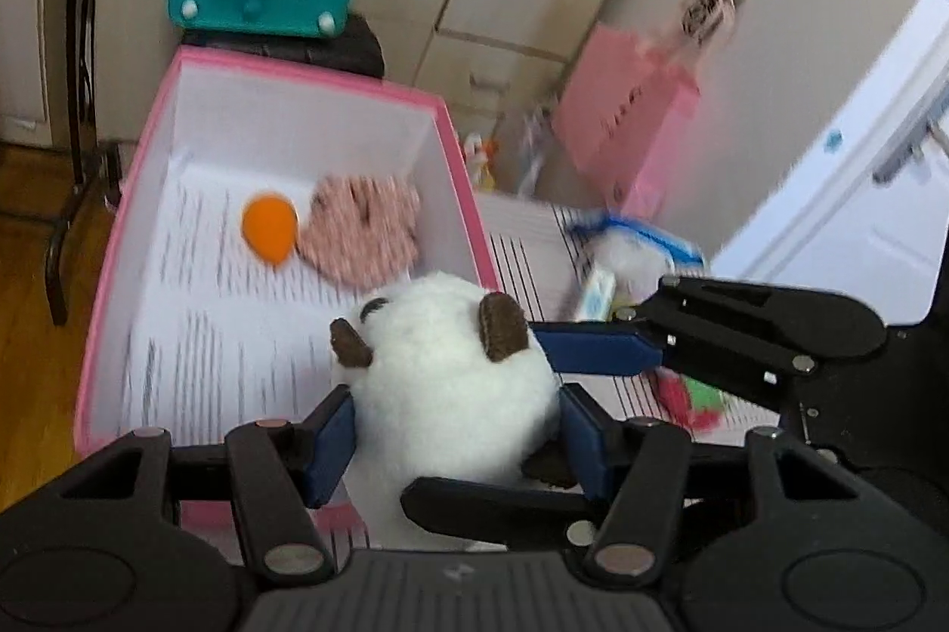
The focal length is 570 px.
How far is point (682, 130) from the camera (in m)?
0.873
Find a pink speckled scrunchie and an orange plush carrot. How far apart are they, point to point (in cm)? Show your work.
Pink speckled scrunchie: at (357, 236), depth ≈ 40.1 cm
Orange plush carrot: at (269, 219), depth ≈ 38.2 cm
Difference in the image plane ≈ 6.2 cm
Depth difference = 40.1 − 38.2 = 1.9 cm
Straight-line distance = √(difference in the image plane² + depth difference²) = √(6.2² + 1.9²) = 6.5 cm
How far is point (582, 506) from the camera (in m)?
0.106
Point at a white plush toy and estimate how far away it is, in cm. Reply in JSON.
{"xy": [454, 389], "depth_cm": 14.1}
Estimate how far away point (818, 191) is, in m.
0.740
